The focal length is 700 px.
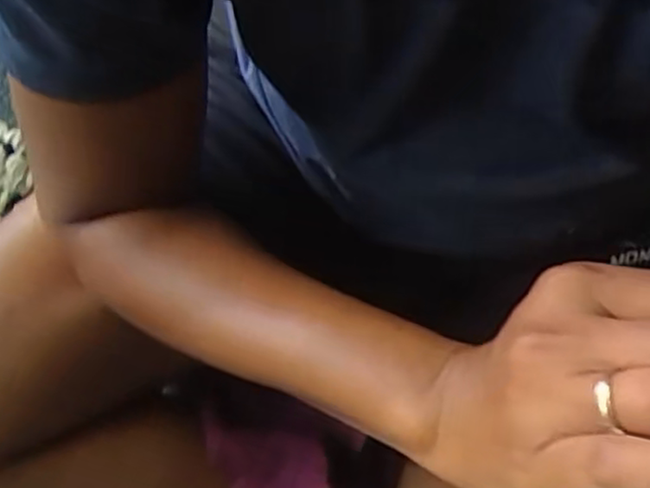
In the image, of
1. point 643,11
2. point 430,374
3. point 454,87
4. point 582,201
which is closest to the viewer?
point 643,11

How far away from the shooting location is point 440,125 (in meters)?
0.36

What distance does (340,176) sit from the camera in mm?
453

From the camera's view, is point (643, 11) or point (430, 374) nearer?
point (643, 11)

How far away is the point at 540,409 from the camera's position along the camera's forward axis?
8.71 inches

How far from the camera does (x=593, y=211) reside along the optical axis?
1.417ft

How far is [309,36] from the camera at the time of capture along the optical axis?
32.9 centimetres

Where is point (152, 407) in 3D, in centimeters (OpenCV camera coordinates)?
(-12.3, 11.6, 48.8)

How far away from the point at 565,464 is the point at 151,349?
342 millimetres

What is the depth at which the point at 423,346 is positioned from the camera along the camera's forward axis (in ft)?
1.01

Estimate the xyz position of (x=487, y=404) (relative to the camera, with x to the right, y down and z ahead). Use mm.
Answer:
(56, 56, 249)

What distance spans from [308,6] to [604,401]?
20.2 centimetres

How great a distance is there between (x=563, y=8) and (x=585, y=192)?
147 mm

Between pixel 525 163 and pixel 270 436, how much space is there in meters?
0.26

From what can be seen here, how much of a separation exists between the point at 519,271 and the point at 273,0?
0.888 ft

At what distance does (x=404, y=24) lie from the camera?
30.9 centimetres

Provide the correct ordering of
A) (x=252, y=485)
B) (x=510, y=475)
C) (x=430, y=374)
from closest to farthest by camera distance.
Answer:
(x=510, y=475) → (x=430, y=374) → (x=252, y=485)

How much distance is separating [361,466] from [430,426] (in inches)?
9.04

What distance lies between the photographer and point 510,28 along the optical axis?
299 millimetres

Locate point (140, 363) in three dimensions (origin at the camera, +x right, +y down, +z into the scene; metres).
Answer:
(-0.131, 0.085, 0.483)

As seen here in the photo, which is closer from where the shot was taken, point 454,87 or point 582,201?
point 454,87

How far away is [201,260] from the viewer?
353 mm

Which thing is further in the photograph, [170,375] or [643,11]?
[170,375]
